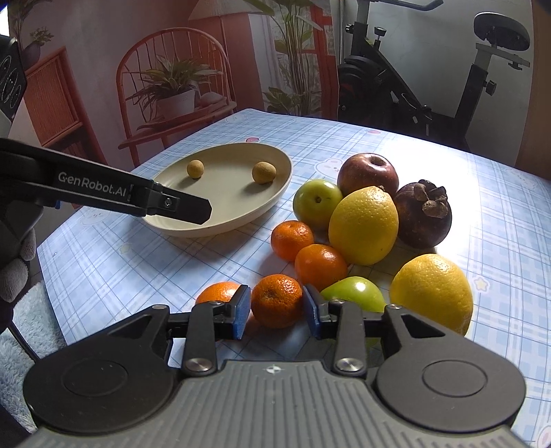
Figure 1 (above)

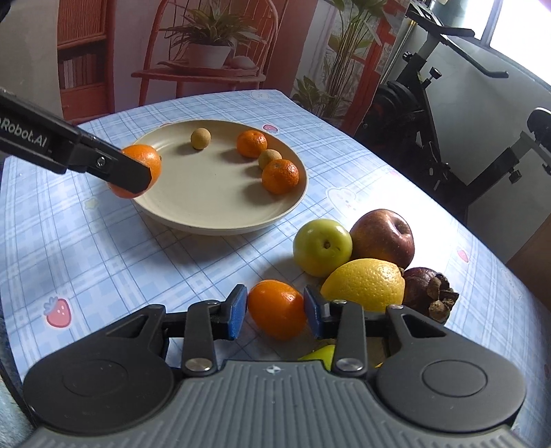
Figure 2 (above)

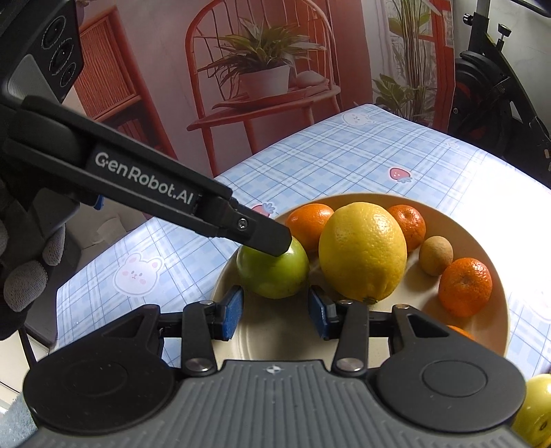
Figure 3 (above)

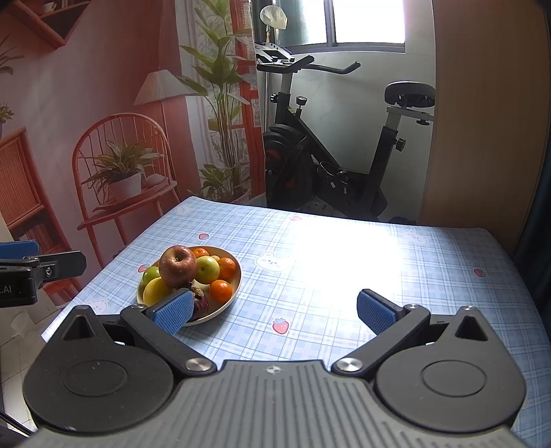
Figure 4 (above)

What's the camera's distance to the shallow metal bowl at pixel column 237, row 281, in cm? 42.8 centimetres.
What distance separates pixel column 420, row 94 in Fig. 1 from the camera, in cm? Estimated at 101.5 centimetres.
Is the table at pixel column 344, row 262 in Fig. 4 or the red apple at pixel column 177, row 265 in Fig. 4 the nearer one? The red apple is nearer the lens.
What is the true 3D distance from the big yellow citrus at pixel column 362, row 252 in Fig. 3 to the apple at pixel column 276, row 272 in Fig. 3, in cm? 5.1 centimetres or so.
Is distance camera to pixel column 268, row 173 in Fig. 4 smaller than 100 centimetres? no
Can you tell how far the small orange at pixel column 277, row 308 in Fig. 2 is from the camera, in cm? Roughly 13.1 centimetres.
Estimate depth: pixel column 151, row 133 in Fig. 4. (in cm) Somewhere near 86.8 centimetres.
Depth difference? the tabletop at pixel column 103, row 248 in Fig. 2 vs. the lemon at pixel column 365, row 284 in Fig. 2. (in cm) The tabletop at pixel column 103, row 248 in Fig. 2 is farther by 2.5 centimetres.
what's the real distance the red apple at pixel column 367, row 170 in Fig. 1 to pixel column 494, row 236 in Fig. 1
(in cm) About 16.3 centimetres apart.
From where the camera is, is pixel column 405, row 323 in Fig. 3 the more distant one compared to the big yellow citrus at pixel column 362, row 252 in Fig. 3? no
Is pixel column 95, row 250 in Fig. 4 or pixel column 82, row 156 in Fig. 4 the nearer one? It's pixel column 82, row 156 in Fig. 4.
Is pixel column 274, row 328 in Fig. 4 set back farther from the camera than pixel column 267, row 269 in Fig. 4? no
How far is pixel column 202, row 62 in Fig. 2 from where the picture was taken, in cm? It's roughly 68.7 centimetres from the lens.
